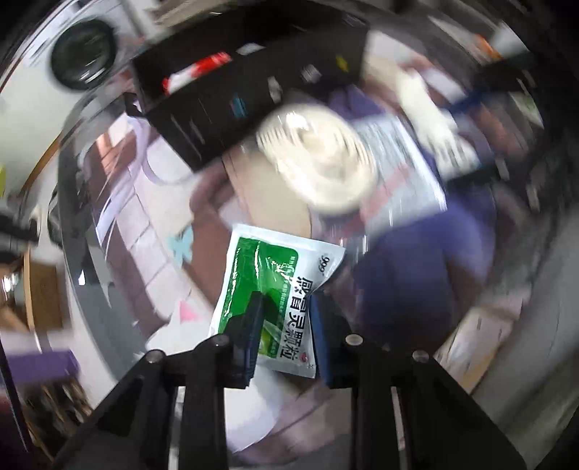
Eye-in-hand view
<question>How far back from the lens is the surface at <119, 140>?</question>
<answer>roughly 18 cm</answer>
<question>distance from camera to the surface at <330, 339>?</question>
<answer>roughly 8 cm</answer>
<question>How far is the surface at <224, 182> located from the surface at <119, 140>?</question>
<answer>roughly 17 cm</answer>
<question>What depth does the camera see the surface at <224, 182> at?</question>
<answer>roughly 16 cm</answer>
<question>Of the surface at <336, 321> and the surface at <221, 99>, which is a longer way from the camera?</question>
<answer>the surface at <221, 99></answer>
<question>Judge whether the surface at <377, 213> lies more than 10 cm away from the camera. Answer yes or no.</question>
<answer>yes</answer>
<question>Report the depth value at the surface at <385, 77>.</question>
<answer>roughly 17 cm</answer>
